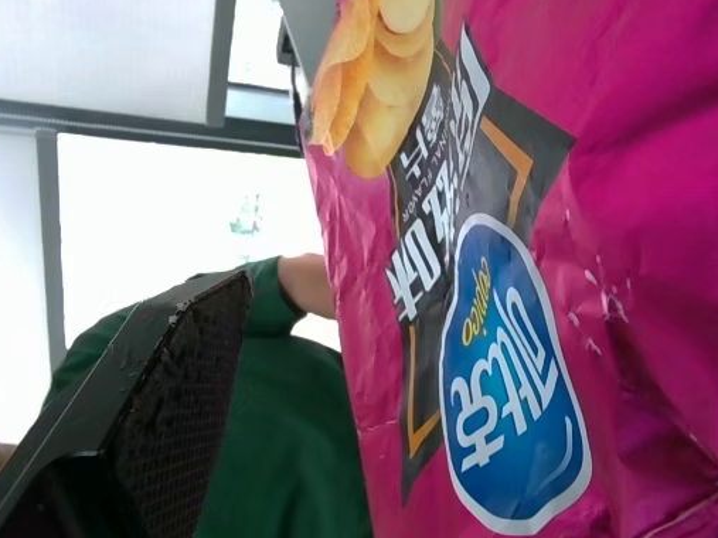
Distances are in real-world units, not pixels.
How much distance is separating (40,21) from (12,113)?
16.3 cm

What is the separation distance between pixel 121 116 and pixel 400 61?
0.938m

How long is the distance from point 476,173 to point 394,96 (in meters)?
0.058

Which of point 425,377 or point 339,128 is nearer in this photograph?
point 425,377

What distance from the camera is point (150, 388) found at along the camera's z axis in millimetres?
68

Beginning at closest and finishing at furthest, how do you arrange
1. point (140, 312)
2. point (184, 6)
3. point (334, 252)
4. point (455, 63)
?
point (140, 312) → point (455, 63) → point (334, 252) → point (184, 6)

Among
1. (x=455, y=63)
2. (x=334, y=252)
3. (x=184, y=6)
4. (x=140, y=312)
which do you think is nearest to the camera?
(x=140, y=312)

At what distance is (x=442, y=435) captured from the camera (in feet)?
0.359

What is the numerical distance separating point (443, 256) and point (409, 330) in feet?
0.081

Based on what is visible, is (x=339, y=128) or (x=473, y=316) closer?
(x=473, y=316)

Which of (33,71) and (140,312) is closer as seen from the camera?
(140,312)

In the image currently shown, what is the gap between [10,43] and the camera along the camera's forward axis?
0.879 meters

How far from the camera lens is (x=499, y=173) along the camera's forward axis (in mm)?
94

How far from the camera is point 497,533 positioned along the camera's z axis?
0.292 feet

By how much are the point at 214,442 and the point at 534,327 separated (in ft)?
0.168

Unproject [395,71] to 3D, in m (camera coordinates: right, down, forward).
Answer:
(0.010, -0.056, 0.155)

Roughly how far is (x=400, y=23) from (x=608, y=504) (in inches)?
5.15

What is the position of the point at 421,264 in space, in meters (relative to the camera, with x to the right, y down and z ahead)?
(0.016, -0.001, 0.139)

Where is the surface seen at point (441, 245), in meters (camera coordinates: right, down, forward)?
(0.019, -0.005, 0.129)

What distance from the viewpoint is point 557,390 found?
0.252ft

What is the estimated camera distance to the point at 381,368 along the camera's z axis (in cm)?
15.5

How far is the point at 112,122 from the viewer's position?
0.966 metres

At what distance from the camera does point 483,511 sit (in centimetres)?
9.4
